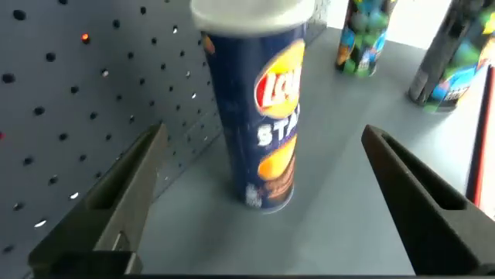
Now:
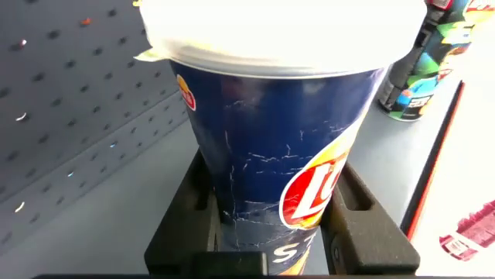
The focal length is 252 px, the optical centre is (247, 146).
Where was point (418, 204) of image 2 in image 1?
[474, 203]
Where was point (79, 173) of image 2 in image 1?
hidden
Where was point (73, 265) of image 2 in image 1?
out of view
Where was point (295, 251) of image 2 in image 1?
on the gripper
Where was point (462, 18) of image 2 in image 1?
out of view
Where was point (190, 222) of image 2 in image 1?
on the gripper
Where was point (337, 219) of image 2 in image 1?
on the gripper
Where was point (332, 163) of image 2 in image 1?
on the gripper
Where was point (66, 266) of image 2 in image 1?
out of view
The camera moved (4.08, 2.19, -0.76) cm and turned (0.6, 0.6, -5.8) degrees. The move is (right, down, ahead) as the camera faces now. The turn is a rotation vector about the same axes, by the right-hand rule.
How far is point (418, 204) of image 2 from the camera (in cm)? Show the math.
Match in image 1: (474, 203)
Lens distortion: small
Without the rotation = (474, 203) rotated by (-0.6, -0.6, 5.8) degrees = (463, 228)
Parallax in x = 463 - 418 = 45 px
Pixels from centre = 463 - 247 = 216 px
Depth = (focal length · move right - pixels from centre · move ahead) / parallax = (252 · 4.08 - 216 · (-0.76)) / 45 = (1028.16 - (-164.16)) / 45 = 1192.32 / 45 = 26.5 cm
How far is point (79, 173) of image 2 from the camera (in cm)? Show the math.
Match in image 1: hidden, so can't triangulate
Depth ≈ 26.1 cm
